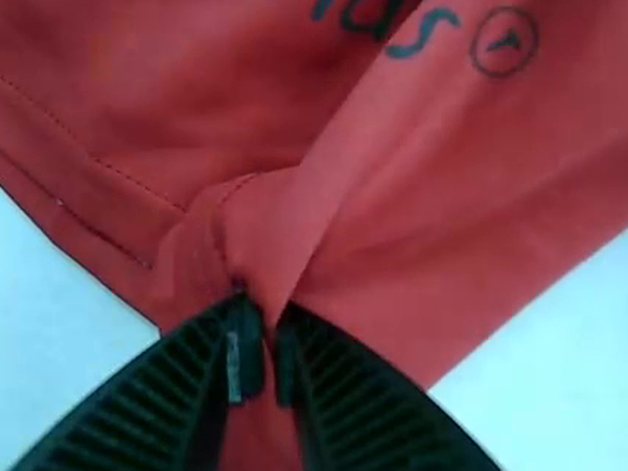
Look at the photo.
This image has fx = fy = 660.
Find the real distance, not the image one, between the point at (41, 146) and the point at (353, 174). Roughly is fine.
91 millimeters
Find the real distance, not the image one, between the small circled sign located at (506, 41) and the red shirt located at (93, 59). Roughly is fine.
99 millimeters
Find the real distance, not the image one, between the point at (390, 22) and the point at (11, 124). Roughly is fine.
105 millimeters
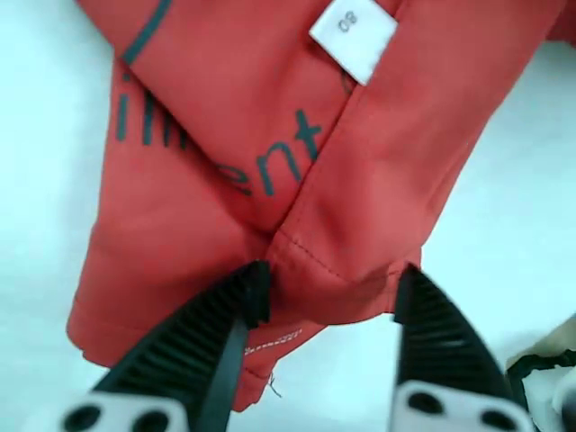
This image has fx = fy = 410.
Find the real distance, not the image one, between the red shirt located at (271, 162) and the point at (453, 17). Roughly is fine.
60 millimeters
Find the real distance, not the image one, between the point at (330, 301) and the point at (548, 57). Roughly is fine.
116 millimeters
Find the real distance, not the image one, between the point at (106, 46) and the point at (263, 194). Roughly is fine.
63 millimeters
